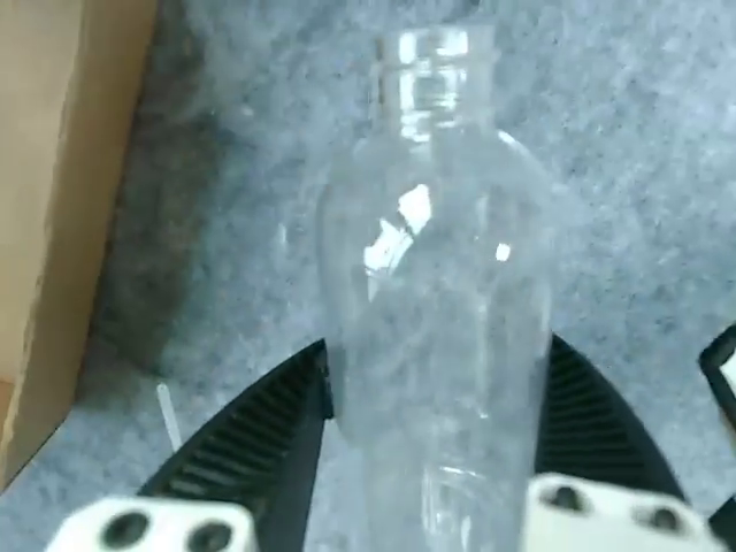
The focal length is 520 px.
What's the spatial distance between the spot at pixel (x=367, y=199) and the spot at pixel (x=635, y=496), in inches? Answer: Close to 3.5 inches.
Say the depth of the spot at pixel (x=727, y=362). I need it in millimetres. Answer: I'd estimate 161 millimetres.
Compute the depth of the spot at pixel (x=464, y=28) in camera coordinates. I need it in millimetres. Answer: Somewhere near 127 millimetres.
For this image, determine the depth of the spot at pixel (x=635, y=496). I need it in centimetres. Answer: The depth is 7.6 centimetres.
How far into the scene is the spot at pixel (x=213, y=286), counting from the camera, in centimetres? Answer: Roughly 16.1 centimetres.
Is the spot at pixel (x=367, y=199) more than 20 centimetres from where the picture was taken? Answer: no
